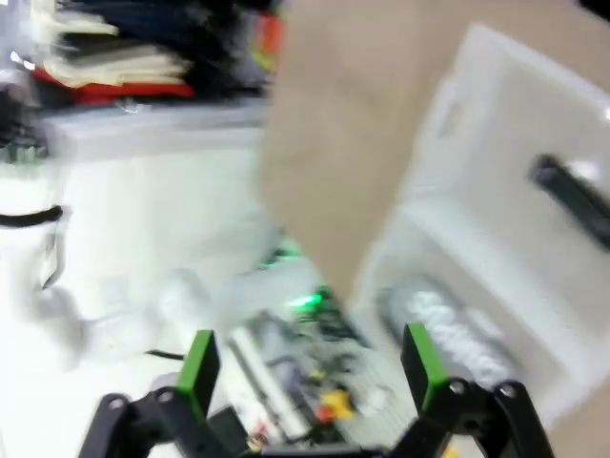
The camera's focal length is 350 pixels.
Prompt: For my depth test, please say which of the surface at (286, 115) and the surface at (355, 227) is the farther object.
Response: The surface at (286, 115).

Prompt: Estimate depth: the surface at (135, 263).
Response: Approximately 1.811 meters.

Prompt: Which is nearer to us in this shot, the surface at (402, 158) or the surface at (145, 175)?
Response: The surface at (402, 158).

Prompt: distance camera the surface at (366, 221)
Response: Approximately 0.542 meters.

